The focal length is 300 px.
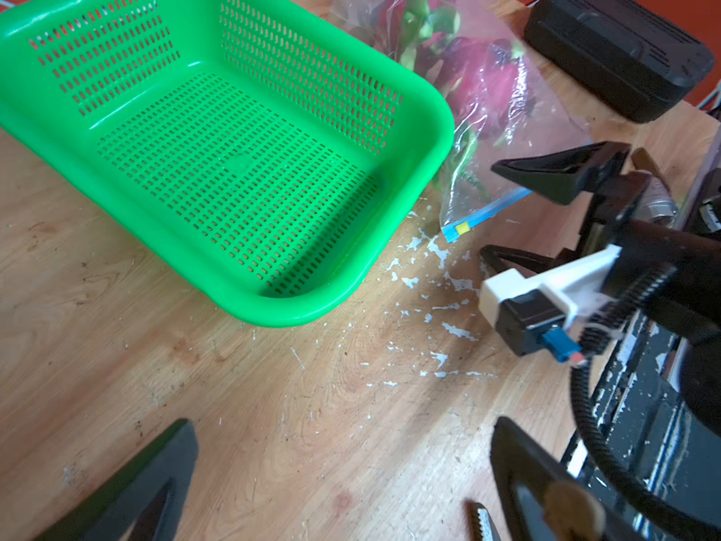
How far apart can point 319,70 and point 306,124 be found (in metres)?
0.07

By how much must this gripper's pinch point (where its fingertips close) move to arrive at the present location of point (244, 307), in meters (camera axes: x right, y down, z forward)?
(-0.063, -0.027, 0.081)

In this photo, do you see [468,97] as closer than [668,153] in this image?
Yes

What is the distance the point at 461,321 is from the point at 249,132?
310mm

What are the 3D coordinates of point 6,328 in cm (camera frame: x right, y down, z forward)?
(-29.1, 4.5, 23.0)

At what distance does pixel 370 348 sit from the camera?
0.28 meters

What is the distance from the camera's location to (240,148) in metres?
0.34

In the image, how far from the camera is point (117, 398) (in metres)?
0.23

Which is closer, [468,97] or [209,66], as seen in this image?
[468,97]

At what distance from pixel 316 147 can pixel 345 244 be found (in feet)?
0.42

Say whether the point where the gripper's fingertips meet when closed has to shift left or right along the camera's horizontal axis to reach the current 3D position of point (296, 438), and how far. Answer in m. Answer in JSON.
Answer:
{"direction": "left", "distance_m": 0.045}

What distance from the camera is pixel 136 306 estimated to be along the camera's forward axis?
0.839 feet

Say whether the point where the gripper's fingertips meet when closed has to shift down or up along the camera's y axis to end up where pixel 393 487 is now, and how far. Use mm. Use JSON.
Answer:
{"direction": "down", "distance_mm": 110}

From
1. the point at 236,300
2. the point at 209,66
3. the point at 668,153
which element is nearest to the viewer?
the point at 236,300

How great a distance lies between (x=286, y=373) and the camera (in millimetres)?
259

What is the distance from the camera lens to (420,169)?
0.24m

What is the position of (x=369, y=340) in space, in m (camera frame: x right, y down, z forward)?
(0.008, 0.060, 0.284)

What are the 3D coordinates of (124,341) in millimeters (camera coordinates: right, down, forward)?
(-200, 56, 244)

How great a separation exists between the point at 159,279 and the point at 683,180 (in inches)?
26.47

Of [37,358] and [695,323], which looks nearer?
[695,323]

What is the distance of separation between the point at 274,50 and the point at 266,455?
1.235 feet

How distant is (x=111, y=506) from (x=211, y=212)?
0.941ft

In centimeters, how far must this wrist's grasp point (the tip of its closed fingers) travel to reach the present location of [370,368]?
18.1

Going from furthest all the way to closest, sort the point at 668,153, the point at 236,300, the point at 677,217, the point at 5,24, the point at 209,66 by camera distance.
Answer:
the point at 668,153 > the point at 677,217 > the point at 209,66 > the point at 5,24 > the point at 236,300

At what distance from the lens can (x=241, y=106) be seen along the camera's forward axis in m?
0.36

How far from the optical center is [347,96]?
312mm

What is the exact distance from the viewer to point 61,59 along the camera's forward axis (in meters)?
0.27
